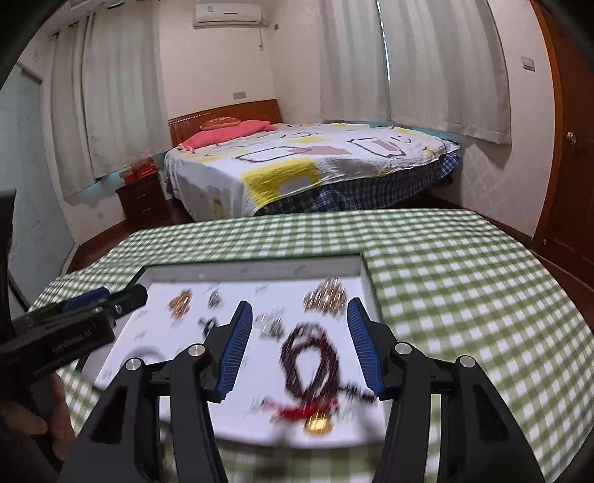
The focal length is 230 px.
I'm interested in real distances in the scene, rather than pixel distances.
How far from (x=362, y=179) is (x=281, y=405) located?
0.71 meters

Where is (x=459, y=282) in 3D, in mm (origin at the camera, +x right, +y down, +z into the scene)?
(211, 45, 248)

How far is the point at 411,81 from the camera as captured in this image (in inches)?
44.04

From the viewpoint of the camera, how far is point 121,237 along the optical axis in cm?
175.5

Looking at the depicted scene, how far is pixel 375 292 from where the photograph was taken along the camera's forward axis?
0.697ft

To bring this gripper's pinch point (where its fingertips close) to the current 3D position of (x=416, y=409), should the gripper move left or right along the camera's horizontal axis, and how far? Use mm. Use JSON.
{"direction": "right", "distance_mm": 32}

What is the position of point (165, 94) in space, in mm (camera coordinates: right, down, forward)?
(-1446, -1648, 1693)

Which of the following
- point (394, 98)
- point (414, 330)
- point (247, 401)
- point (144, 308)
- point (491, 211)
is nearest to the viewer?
point (247, 401)

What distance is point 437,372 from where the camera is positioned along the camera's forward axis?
0.210ft

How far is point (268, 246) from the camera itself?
0.39 metres

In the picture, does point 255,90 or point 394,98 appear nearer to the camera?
point 394,98

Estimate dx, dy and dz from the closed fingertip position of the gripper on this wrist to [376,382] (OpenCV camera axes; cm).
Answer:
(2.6, 1.1, -6.2)

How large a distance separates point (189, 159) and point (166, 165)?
995 mm

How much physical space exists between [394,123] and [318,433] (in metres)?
1.88

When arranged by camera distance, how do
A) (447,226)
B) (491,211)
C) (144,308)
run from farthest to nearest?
1. (491,211)
2. (447,226)
3. (144,308)

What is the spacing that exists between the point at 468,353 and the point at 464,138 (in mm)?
1547

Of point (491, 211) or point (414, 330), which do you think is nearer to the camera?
point (414, 330)

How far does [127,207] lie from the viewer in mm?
1658

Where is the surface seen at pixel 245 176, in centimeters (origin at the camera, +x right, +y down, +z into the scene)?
(-13.3, -17.6, 52.5)

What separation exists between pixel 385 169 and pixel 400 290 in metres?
0.67

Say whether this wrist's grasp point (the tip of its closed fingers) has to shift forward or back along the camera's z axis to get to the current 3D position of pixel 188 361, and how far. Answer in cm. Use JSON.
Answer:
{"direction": "back", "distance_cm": 6.2}

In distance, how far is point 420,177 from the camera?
0.97 metres

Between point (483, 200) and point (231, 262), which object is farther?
point (483, 200)

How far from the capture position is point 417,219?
0.43m

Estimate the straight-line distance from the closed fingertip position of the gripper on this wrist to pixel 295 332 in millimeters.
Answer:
105

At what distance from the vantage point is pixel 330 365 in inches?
7.29

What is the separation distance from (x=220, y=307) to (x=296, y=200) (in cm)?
40.7
